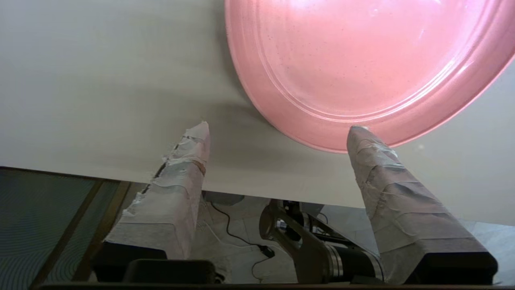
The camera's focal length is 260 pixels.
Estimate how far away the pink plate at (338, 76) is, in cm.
18.1
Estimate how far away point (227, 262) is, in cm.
183.8
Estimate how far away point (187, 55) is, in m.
0.175
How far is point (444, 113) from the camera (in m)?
0.201
